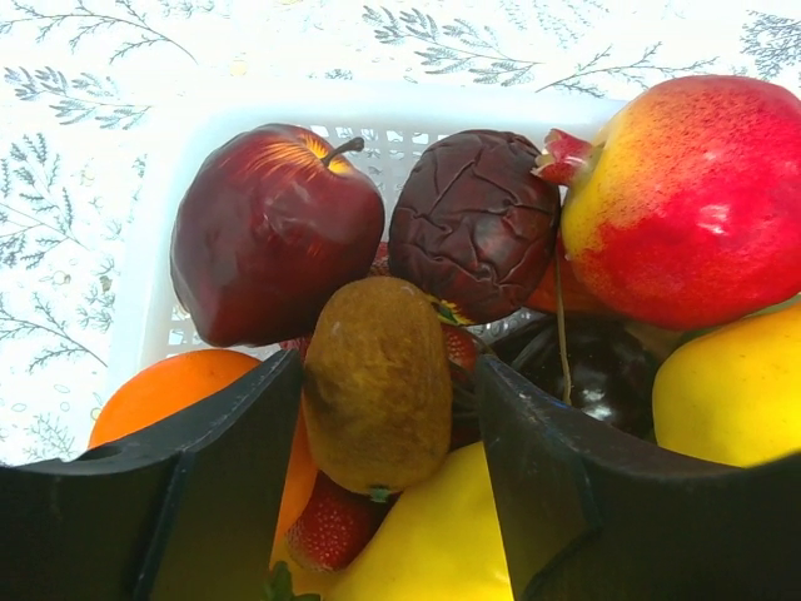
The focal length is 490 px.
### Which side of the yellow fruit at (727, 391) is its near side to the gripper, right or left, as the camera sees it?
Left

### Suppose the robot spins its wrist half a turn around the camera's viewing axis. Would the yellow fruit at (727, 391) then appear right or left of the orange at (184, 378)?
Left

